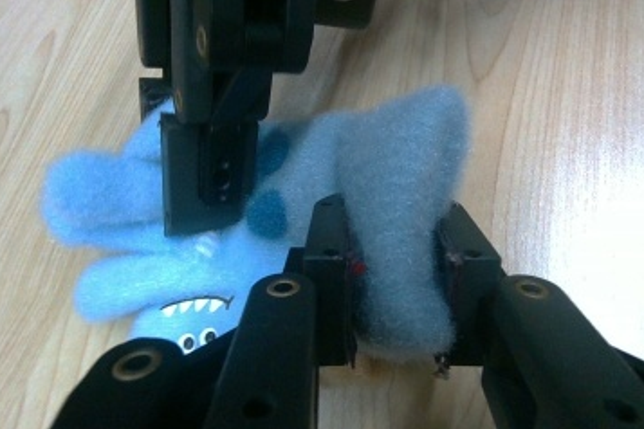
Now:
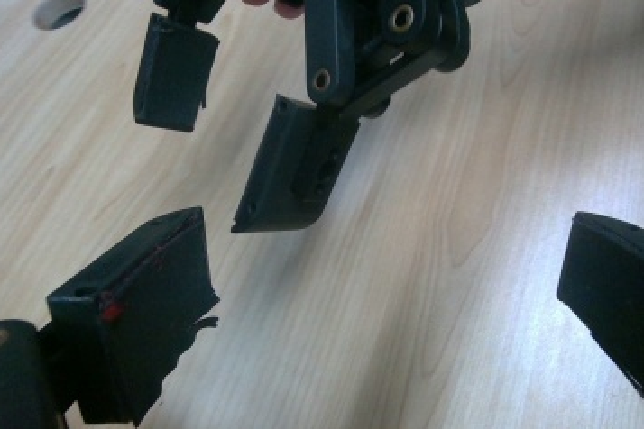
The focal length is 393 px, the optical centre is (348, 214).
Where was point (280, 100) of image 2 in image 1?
moved
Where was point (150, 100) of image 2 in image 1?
moved
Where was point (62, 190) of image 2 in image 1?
out of view
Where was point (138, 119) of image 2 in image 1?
moved
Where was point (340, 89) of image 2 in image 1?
moved
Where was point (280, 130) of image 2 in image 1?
moved
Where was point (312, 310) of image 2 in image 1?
out of view
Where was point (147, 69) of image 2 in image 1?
moved
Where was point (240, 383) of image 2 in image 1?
out of view
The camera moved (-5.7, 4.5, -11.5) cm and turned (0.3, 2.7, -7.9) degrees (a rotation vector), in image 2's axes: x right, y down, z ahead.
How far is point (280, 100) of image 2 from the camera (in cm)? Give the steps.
Same point in image 1: it moved, so can't triangulate
Depth ≈ 9.7 cm
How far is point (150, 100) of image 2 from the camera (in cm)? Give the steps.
Same point in image 1: it moved, so can't triangulate
Depth ≈ 15.0 cm
